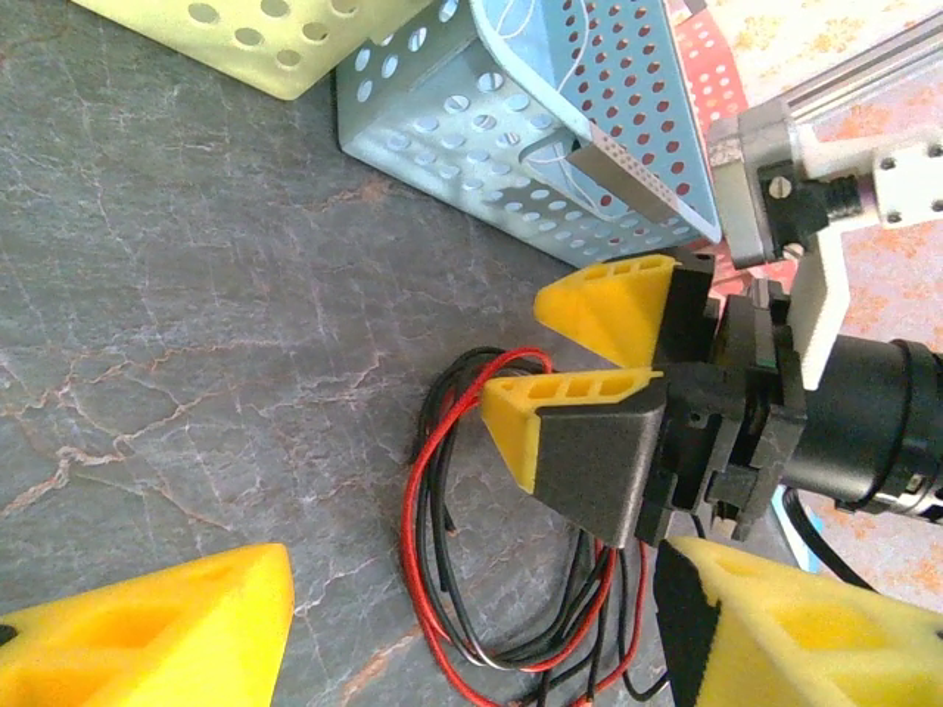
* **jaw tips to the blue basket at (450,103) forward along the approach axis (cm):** 15.4
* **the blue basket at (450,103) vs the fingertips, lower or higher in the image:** higher
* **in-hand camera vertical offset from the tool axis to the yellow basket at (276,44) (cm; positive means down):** -8.1
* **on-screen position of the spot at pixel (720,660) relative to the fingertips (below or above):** below
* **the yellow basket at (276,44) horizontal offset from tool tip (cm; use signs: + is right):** -6.5
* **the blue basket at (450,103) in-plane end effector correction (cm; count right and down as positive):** (-0.9, -6.3)
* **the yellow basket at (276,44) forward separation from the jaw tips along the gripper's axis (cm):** 14.3
